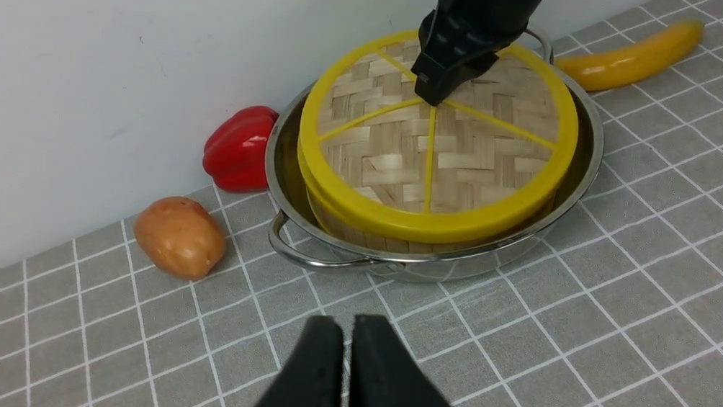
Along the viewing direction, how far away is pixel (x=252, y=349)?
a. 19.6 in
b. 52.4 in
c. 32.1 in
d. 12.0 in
a
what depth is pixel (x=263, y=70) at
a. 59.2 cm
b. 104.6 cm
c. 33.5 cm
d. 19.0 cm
a
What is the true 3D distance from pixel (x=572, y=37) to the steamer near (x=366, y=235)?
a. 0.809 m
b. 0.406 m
b
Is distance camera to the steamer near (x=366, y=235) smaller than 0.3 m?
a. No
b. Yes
a
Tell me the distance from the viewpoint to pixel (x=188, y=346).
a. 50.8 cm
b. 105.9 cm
a
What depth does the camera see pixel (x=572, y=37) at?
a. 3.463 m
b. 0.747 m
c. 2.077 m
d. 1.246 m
b
